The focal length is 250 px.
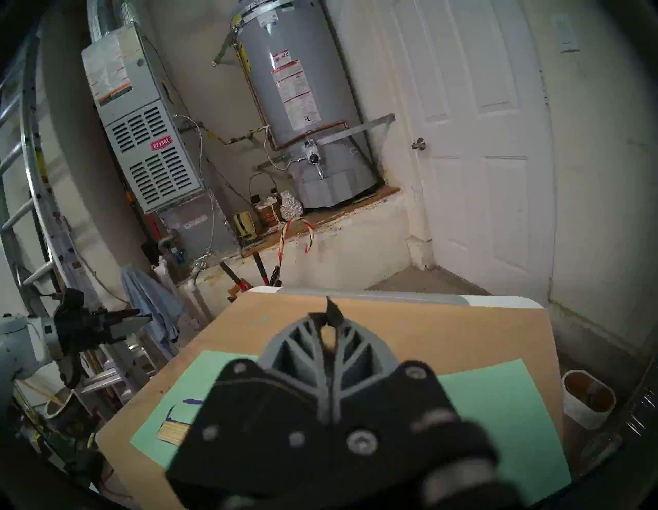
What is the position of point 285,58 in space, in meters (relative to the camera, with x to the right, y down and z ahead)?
(-0.241, -1.134, 1.369)

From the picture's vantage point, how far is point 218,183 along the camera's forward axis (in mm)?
1895

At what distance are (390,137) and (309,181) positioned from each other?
598 millimetres

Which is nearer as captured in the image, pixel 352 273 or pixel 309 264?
pixel 309 264

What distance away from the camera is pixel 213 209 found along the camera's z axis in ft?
4.96

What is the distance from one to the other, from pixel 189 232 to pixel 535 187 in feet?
5.84

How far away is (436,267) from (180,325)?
1.71 metres

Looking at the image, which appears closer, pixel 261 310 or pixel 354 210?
pixel 261 310

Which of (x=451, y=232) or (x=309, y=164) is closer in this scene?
(x=451, y=232)

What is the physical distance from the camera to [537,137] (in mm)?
738

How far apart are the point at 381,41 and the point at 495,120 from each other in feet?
2.69

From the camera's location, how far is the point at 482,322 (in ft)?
1.11

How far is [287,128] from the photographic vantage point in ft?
5.13

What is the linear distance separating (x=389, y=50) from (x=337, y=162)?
27.46 inches

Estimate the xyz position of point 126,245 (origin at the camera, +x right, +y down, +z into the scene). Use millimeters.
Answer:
(-1228, -21, 1401)

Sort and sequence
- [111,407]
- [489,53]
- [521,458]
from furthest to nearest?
[111,407] → [489,53] → [521,458]

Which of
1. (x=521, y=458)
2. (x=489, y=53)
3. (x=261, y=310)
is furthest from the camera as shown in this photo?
(x=489, y=53)

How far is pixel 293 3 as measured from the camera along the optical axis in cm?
125.3

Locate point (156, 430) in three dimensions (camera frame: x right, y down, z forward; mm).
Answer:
(-264, 284, 324)

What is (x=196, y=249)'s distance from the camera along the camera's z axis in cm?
156.0

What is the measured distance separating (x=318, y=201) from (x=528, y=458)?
1628mm

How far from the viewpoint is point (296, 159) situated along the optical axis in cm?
163.2

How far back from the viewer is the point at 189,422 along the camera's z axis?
330mm
